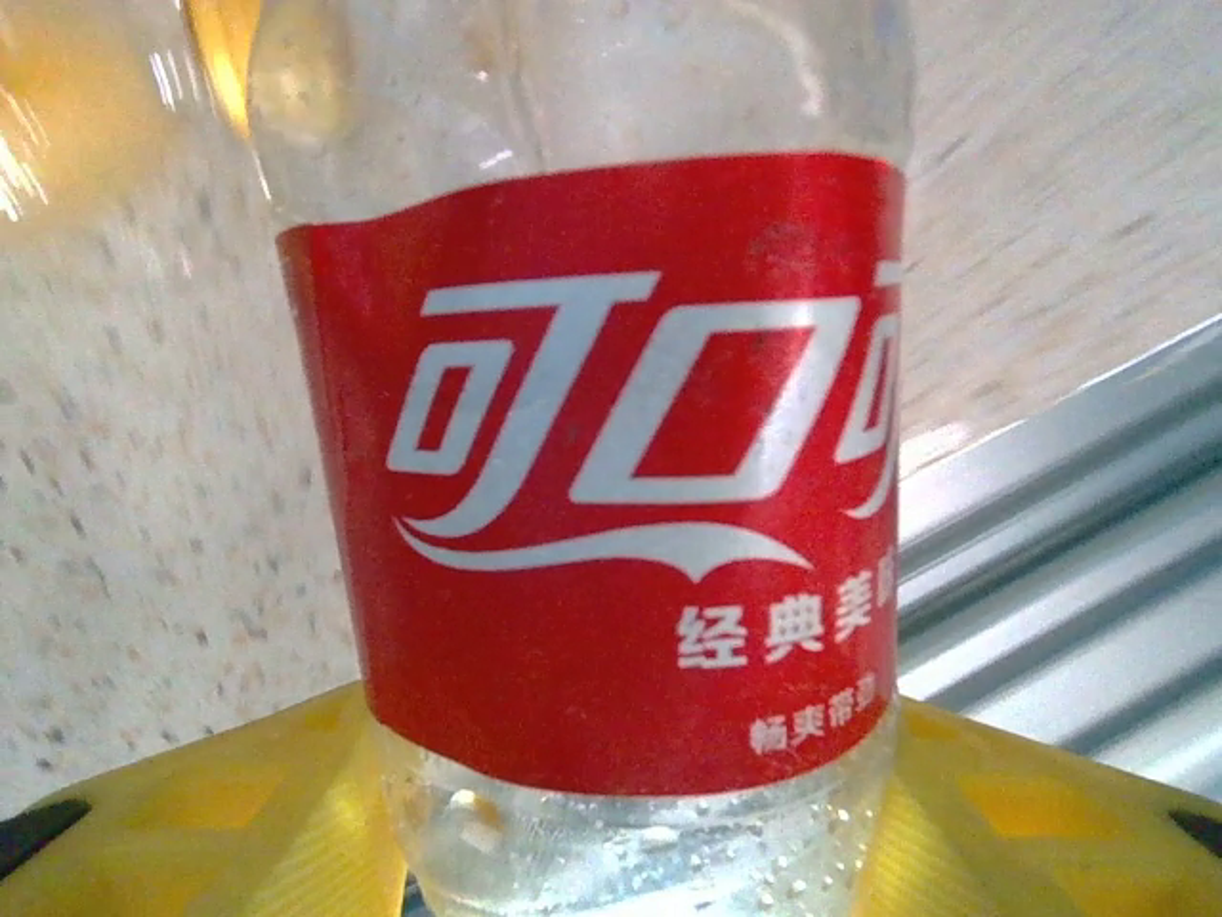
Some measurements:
Q1. Quick check: is the red label too wide for fingers that open to 10 cm?
A1. no

Q2. The red label is the goal: which vertical direction on screen gets the plastic bottle there?
A2. up

